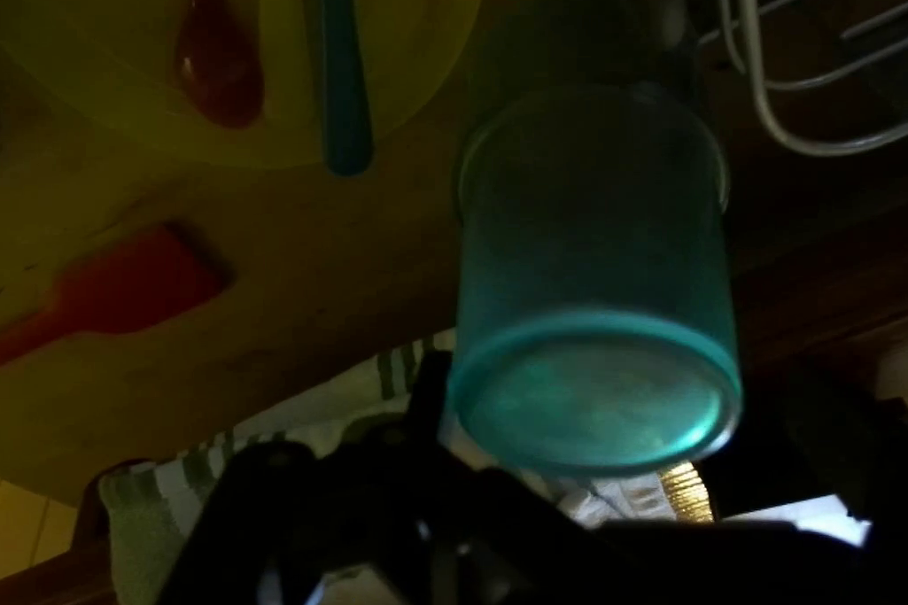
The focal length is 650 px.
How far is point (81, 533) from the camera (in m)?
0.344
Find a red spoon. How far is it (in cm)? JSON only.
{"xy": [221, 67], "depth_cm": 27.1}
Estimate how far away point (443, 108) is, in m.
0.309
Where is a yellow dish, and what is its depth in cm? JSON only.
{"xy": [119, 67], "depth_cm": 26.5}
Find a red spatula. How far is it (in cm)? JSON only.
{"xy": [138, 283], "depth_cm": 35.3}
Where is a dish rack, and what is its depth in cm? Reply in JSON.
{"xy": [827, 149], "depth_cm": 21.9}
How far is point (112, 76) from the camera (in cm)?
26.5
